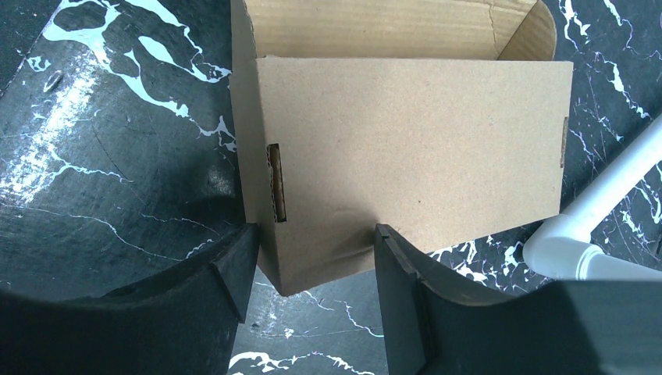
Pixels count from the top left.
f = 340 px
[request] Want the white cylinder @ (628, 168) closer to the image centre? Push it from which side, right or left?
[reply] Right.
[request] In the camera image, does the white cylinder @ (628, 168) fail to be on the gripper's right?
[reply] No.
